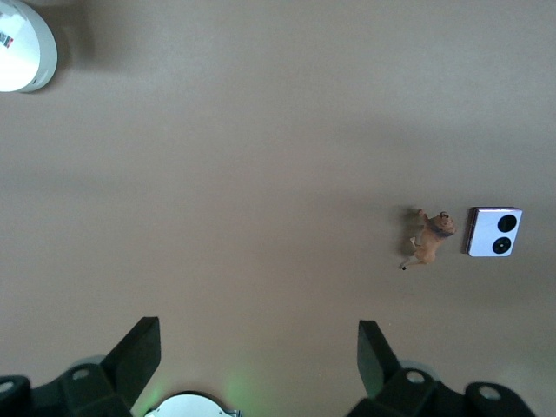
- L/R of the small brown lion statue near (439, 228) w.r.t. gripper: right
- forward distance from the jaw tips along the tool axis to the small brown lion statue near (439, 228): 329 millimetres
- wrist-cam vertical offset from the tool axis to the small brown lion statue near (439, 228): up 10 millimetres
